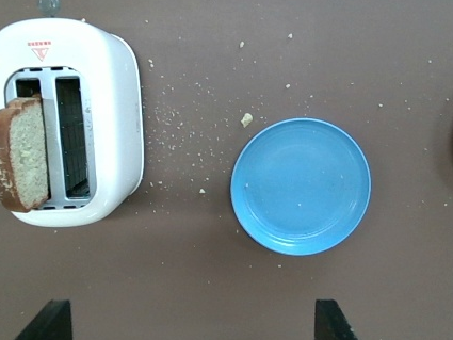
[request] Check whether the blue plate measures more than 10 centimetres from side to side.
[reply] yes
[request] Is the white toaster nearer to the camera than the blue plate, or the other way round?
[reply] When the blue plate and the white toaster are compared by distance to the camera, the closer is the white toaster.
